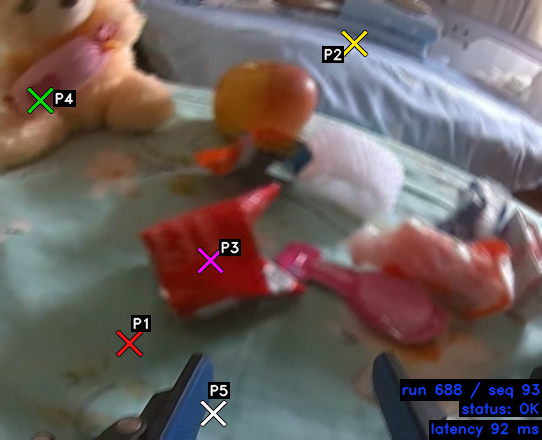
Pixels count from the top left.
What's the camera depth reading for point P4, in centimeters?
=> 21.1 centimetres
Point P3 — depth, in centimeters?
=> 13.3 centimetres
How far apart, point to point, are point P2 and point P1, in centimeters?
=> 134.1 centimetres
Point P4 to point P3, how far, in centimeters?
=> 22.1 centimetres
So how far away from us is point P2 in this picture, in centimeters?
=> 115.8 centimetres
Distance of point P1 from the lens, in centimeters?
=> 13.8 centimetres
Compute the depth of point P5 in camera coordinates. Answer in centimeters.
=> 12.2 centimetres
